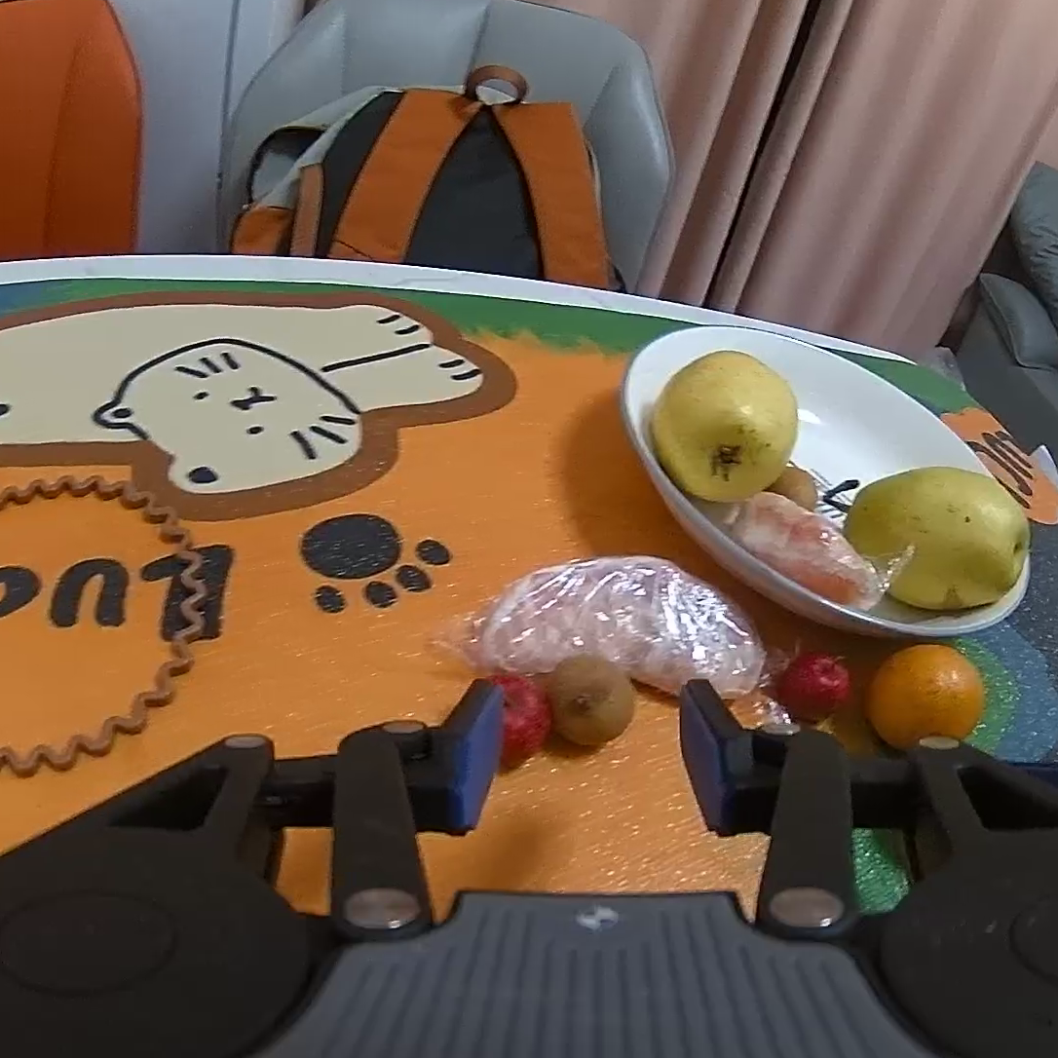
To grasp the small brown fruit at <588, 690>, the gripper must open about 25 millimeters.
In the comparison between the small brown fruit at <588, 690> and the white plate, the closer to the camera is the small brown fruit.
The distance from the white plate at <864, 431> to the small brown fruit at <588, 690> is 250 millimeters.
